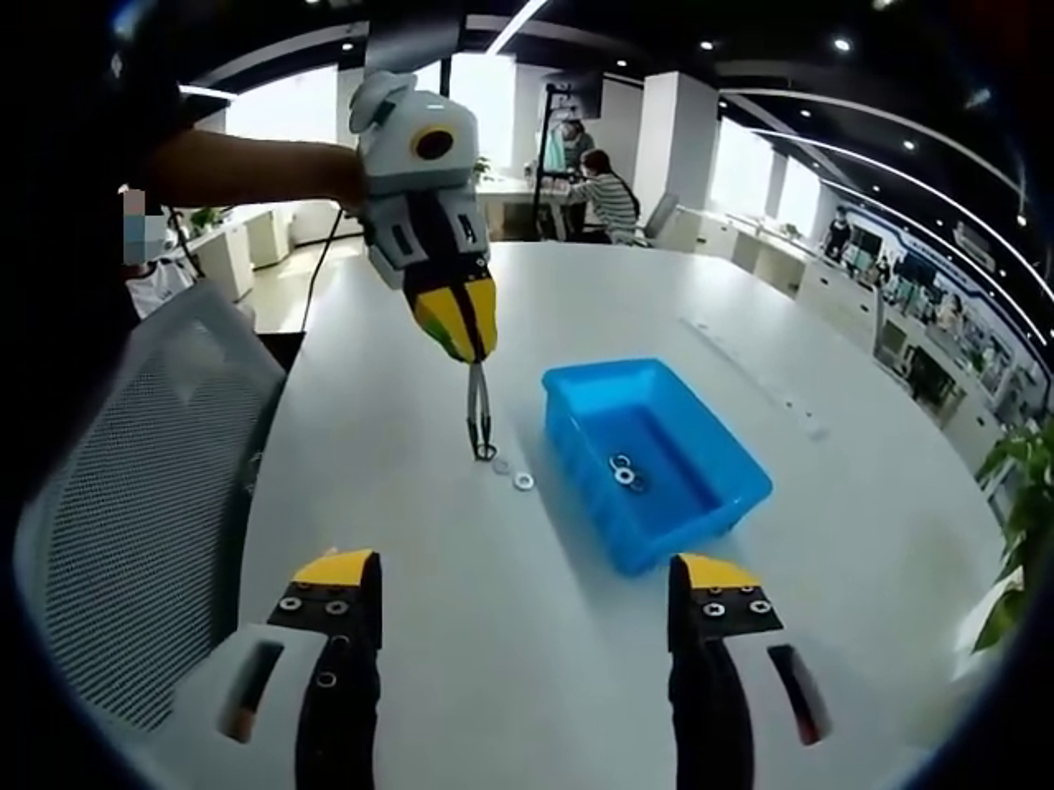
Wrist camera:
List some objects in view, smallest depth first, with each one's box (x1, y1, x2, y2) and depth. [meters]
blue plastic bin: [542, 359, 772, 574]; 0.259 m
gray mesh chair: [642, 193, 679, 244]; 1.849 m
white cabinet: [245, 209, 290, 268]; 2.808 m

